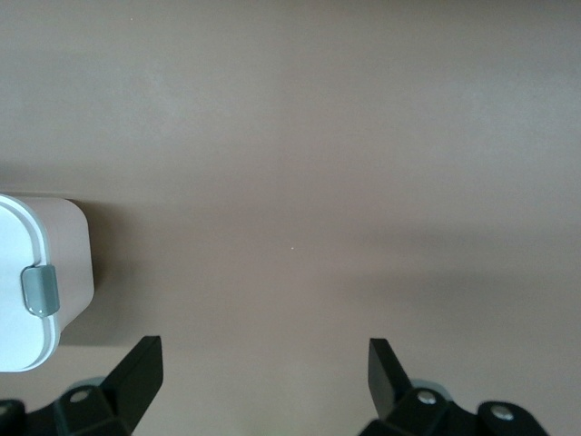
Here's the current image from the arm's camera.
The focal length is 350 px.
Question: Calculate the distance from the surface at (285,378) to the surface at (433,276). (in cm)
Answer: Approx. 31.4 cm.

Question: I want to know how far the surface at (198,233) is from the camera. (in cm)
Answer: Approx. 57.3 cm.

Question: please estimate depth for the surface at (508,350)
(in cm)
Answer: Approx. 60.9 cm.

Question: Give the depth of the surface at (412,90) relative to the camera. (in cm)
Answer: Approx. 52.7 cm.

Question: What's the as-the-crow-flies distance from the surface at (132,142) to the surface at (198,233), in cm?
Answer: Approx. 17.5 cm.

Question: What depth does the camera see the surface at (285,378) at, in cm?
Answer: Approx. 62.4 cm.

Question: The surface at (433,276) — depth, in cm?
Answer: Approx. 58.4 cm.

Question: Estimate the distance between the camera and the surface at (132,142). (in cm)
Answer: Approx. 54.5 cm.

